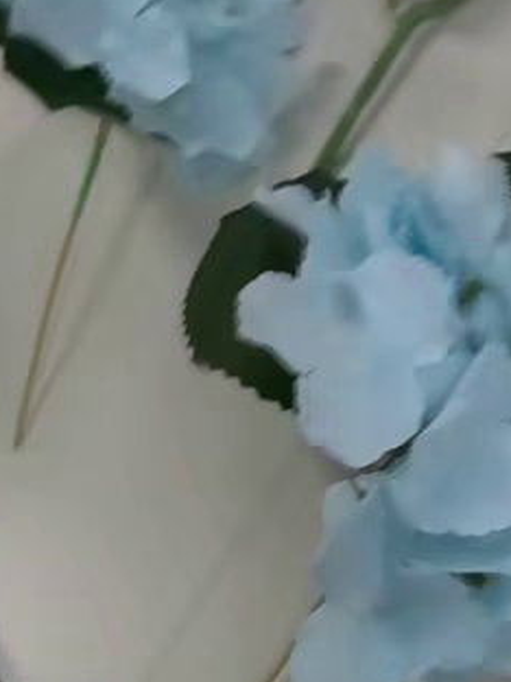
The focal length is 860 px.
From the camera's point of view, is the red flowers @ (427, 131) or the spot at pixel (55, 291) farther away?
no red flowers in this image
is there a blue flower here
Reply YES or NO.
YES
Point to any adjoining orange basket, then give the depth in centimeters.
not in view
